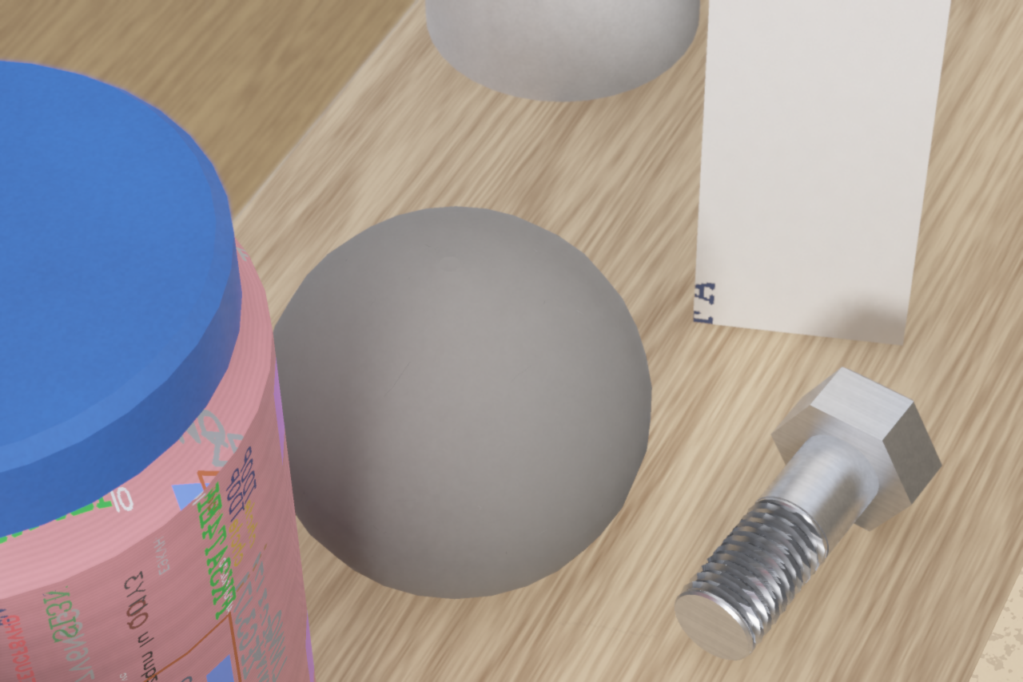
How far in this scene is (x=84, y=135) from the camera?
1.073 feet

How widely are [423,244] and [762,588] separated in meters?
0.081

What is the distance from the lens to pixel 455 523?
0.409 metres

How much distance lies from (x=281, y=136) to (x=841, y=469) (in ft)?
3.965

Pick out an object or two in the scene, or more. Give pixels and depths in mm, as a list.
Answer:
- ball (459,402): 403 mm

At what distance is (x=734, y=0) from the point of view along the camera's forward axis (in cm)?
43.4

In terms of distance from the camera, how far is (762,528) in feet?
1.426

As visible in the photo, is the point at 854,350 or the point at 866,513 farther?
the point at 854,350

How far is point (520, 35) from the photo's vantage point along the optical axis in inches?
20.77

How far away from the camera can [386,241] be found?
0.420 meters

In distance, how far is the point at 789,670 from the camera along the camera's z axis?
0.438 m

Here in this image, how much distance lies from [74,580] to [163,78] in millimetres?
1386

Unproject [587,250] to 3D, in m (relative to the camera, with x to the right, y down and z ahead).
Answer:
(0.015, -0.018, 0.508)

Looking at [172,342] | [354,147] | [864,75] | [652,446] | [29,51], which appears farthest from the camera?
[29,51]

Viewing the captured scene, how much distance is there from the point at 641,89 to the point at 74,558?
0.863 ft

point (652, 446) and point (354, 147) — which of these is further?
point (354, 147)

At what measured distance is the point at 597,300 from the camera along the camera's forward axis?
420 millimetres

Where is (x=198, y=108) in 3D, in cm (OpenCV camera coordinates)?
(-20.1, -15.0, 164.4)
